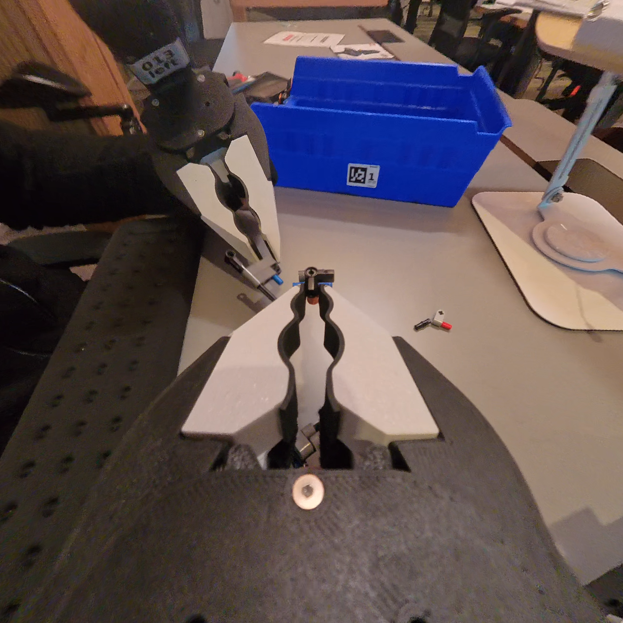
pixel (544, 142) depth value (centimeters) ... 47
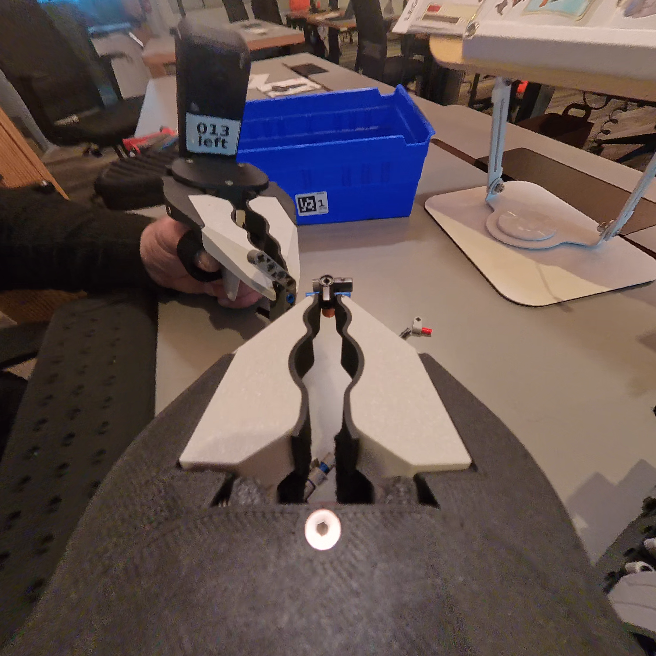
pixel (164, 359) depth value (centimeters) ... 28
